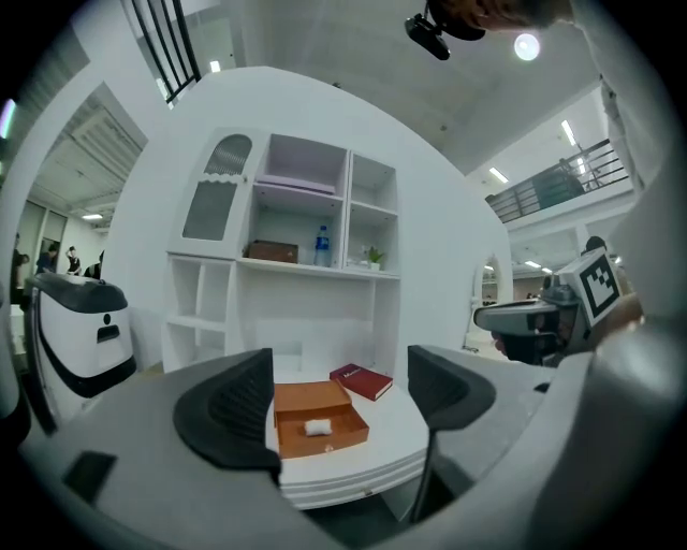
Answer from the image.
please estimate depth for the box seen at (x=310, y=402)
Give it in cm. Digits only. 42.9
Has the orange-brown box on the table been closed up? No, it's open.
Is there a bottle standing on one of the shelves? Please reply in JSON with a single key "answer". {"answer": "yes"}
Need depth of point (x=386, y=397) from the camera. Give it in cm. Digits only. 56.3
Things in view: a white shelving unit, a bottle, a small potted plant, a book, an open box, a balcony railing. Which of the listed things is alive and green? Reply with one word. Plant
